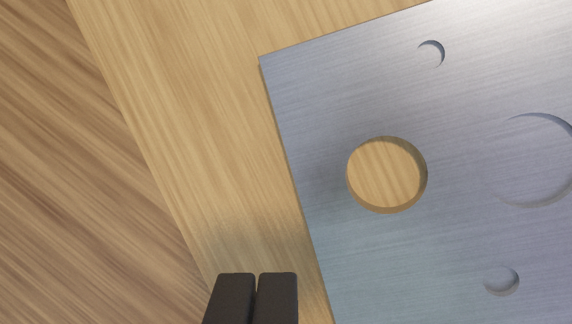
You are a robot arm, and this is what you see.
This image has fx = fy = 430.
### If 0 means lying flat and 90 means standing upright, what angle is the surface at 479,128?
0°

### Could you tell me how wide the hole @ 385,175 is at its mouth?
2.8 cm

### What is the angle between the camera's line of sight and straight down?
17°

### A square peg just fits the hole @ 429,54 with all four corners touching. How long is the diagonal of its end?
0.9 cm

